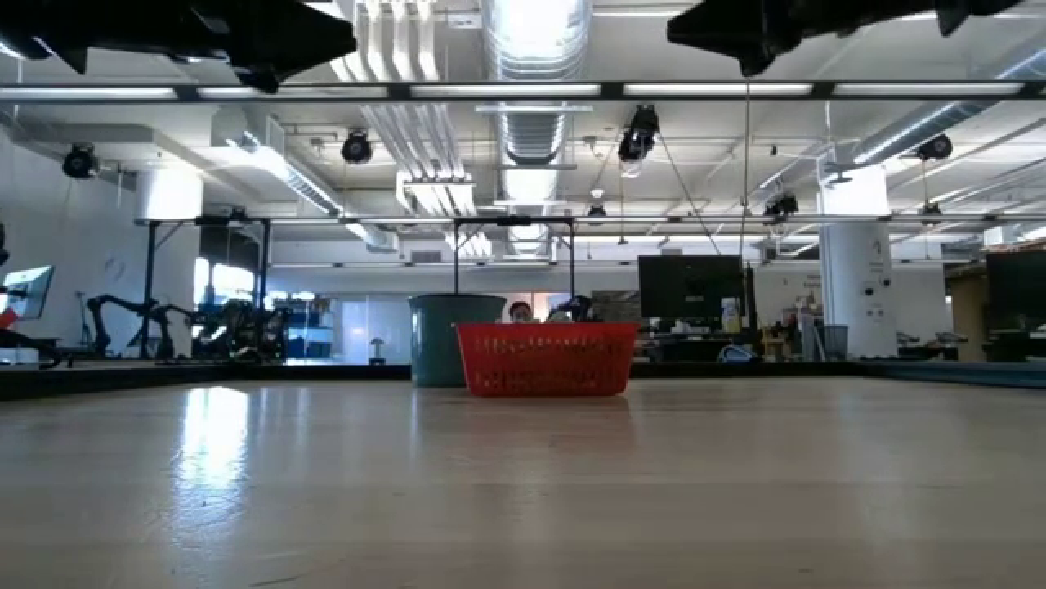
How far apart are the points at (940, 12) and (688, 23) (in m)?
0.189
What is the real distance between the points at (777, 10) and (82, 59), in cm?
52.9
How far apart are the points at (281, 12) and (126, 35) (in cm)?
11.6
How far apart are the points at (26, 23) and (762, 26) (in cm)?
54.9
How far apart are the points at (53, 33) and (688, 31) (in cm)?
47.7
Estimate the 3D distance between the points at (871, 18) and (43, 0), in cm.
63.1
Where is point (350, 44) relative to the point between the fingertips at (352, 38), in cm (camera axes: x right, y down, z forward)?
-0.5, 0.0, 1.2
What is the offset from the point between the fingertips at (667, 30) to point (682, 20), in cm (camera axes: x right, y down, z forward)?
0.8, -0.1, -1.4
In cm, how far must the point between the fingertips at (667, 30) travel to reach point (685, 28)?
1.9
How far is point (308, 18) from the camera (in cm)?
42.2
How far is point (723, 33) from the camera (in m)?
0.415
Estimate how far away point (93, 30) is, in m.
0.399
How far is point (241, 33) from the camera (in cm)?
42.4
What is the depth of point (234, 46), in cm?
45.2
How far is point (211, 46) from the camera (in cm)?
41.2
